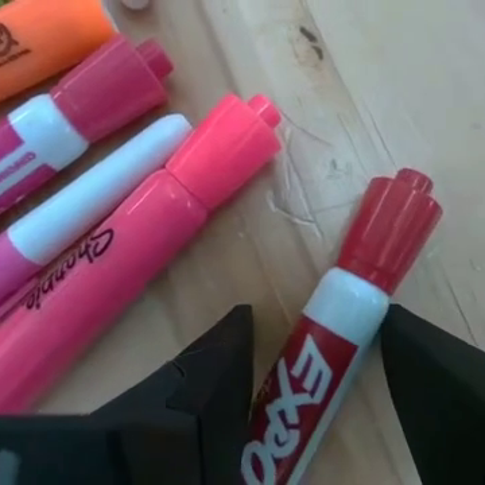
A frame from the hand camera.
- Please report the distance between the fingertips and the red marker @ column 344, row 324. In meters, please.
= 0.013
